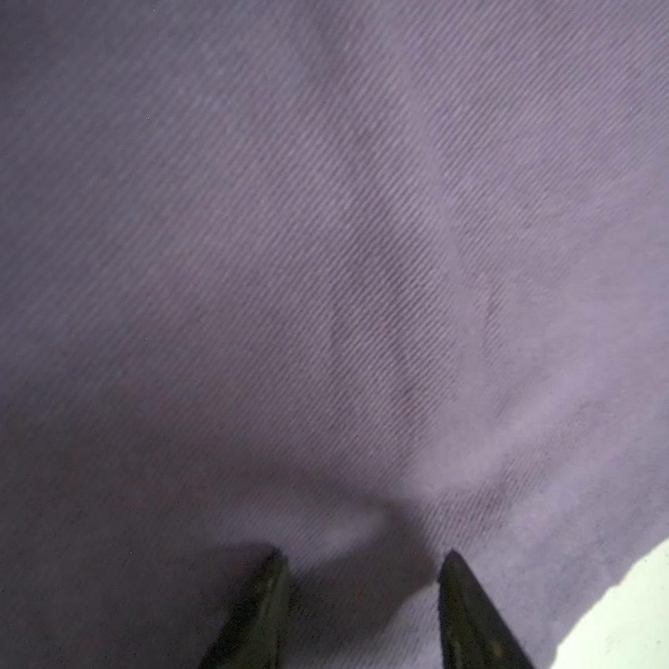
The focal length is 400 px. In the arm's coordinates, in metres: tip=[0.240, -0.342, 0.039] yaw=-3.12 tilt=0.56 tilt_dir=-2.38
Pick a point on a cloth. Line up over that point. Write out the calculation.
Cloth: pixel (366, 285)
Spot straight below the gripper: (351, 553)
Error right in the image ~ -0.003 m
Error up in the image ~ 0.063 m
Image right, in the arm's axes = (cos(yaw), sin(yaw)) = (cos(-3.12), sin(-3.12)) = (-1.000, -0.022)
Image up, in the arm's axes = (-sin(yaw), cos(yaw)) = (0.022, -1.000)
Move = error right * image right + error up * image up = -0.003 * (-1.000, -0.022) + 0.063 * (0.022, -1.000) = (0.004, -0.063) m
New position = tip + move = (0.240, -0.342) + (0.004, -0.063) = (0.244, -0.405) m
Distance to move = sqrt(0.004**2 + (-0.063)**2) = 0.063 m
Already lined up (within 0.02 m)? 0.063 >= 0.02, so no
